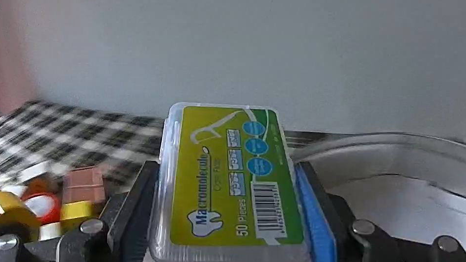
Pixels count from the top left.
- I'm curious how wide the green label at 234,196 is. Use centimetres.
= 4.1
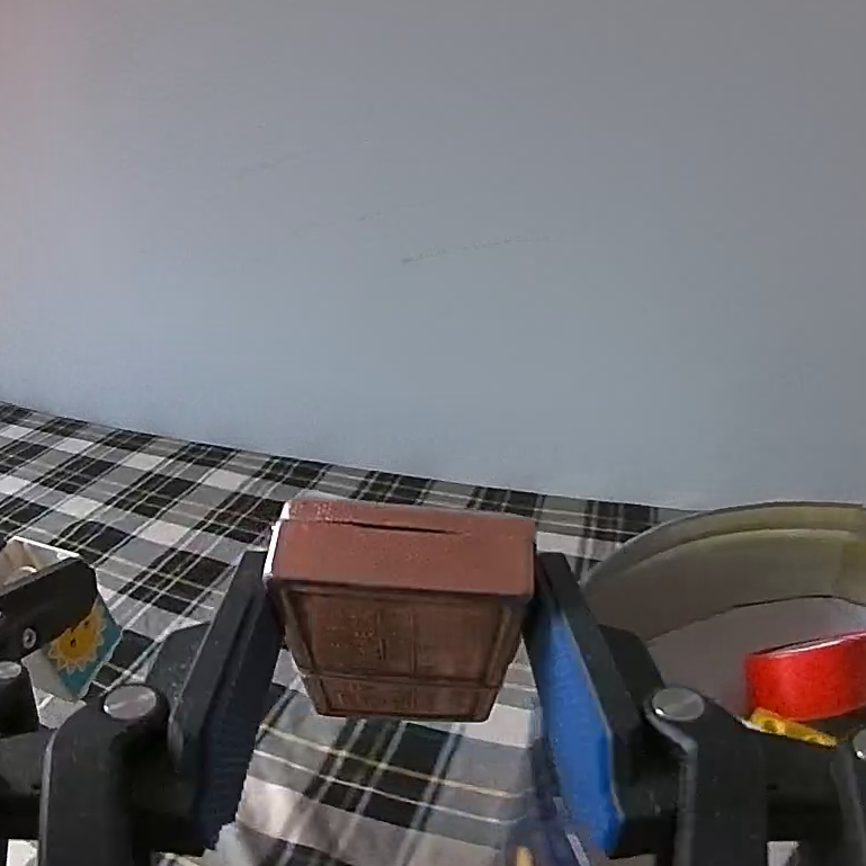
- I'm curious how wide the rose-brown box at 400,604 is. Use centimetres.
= 3.8
